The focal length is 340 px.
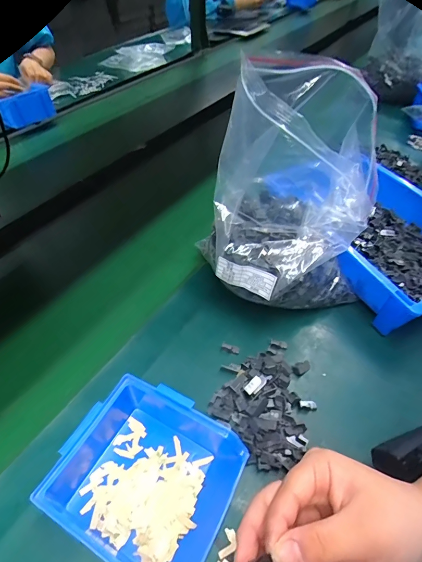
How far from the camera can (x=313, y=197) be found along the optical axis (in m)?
0.446

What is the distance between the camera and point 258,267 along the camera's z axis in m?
0.389

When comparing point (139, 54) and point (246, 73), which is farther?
point (139, 54)

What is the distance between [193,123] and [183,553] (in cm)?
81.1

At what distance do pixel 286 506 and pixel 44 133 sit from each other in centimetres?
98.3

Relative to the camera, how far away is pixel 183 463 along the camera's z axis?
334 mm

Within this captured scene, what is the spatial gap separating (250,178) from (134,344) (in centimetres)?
26.0

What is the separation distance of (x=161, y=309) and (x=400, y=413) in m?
0.309

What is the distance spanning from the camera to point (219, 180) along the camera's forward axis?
377 mm

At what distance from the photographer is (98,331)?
0.574 m

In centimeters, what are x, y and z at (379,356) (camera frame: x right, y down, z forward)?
(21.4, 9.6, 43.4)

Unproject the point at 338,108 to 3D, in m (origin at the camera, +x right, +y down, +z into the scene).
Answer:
(0.142, -0.193, 0.381)

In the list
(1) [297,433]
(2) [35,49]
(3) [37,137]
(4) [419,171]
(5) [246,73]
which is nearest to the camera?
(5) [246,73]

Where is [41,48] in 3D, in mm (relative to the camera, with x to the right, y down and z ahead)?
(-584, -803, 1176)

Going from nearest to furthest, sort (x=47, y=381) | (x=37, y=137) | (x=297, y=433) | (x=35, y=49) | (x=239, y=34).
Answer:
(x=297, y=433)
(x=47, y=381)
(x=37, y=137)
(x=35, y=49)
(x=239, y=34)

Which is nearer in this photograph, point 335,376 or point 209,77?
point 335,376

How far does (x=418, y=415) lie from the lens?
0.378m

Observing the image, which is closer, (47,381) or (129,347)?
(129,347)

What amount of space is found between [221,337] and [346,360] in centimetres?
16.0

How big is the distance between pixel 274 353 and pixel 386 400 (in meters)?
0.137

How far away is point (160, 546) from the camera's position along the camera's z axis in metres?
0.285

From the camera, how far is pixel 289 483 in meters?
0.224

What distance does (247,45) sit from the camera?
1660mm
